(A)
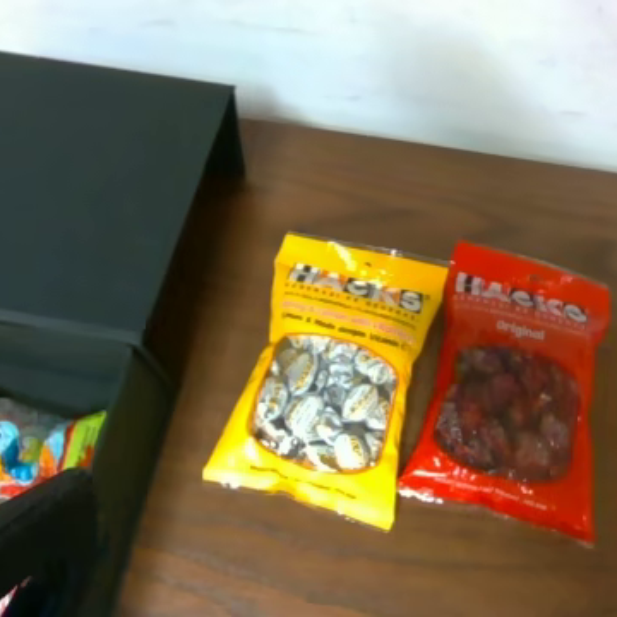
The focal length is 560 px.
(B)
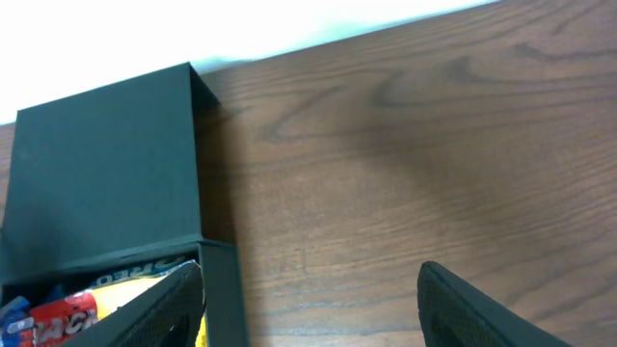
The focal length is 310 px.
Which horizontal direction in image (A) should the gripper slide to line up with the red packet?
right

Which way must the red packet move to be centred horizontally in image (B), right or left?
right

